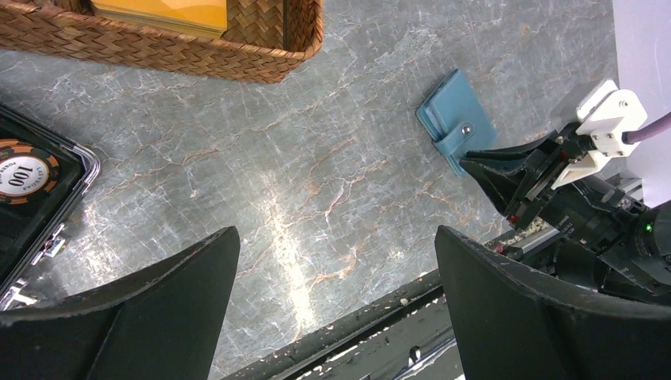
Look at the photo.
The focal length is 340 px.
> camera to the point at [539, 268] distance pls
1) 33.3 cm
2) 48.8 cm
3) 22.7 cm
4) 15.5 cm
2
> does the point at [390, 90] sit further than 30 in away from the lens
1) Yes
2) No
2
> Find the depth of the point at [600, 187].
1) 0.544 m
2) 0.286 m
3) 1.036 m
2
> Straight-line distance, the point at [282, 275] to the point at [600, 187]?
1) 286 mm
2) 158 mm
1
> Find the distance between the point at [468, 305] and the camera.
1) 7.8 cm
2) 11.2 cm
2
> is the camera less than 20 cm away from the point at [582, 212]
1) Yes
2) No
2
